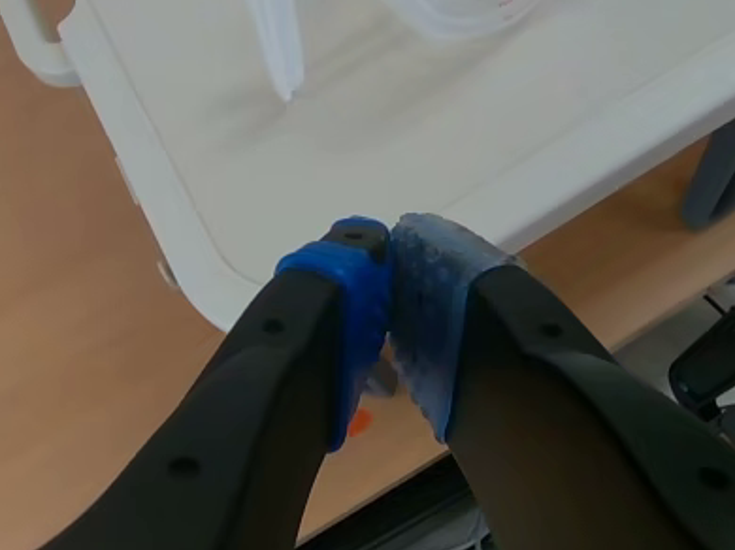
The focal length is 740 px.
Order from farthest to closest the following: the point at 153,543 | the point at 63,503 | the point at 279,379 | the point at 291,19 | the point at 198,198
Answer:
the point at 63,503 > the point at 198,198 > the point at 291,19 > the point at 279,379 > the point at 153,543

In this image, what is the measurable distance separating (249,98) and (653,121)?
6.58 inches

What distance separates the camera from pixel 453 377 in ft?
0.35

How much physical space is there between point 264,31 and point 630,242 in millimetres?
304

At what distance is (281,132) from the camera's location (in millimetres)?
316

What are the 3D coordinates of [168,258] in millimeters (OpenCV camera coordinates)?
(-83, -7, 305)

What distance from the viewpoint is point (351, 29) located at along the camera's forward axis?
1.072 ft

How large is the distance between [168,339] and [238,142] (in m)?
0.26

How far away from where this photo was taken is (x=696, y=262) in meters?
0.48

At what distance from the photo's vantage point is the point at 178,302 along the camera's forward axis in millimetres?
542

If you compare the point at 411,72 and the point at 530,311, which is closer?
the point at 530,311

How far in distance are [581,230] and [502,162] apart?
224mm

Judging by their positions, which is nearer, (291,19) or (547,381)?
(547,381)

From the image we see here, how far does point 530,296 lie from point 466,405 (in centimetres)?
1.9

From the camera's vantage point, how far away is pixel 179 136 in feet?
1.06

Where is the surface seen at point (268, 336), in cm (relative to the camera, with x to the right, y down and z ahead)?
(-1.2, 0.7, 9.2)

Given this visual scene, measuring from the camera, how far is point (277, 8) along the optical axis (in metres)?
0.27

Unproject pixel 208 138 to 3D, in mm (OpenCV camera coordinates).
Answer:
(-70, -60, 321)

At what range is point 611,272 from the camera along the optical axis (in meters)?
0.49

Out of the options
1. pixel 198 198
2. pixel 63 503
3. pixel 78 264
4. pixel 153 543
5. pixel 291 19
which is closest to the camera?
pixel 153 543

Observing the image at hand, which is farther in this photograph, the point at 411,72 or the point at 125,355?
the point at 125,355

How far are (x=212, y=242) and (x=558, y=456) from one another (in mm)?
239

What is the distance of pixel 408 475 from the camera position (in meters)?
0.48
